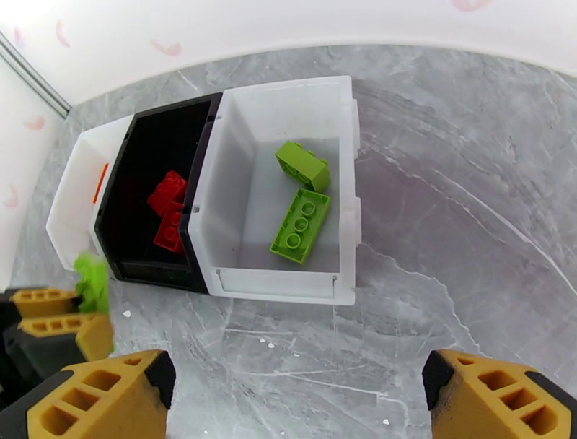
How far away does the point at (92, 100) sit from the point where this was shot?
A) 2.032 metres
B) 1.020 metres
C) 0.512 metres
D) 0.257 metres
C
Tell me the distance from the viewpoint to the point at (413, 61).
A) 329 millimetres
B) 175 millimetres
A
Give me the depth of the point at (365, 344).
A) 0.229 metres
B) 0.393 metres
A
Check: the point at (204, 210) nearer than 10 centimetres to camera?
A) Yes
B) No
B
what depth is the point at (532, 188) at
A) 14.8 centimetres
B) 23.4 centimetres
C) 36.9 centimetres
B
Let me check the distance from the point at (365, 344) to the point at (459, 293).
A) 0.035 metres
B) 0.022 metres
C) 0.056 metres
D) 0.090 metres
D
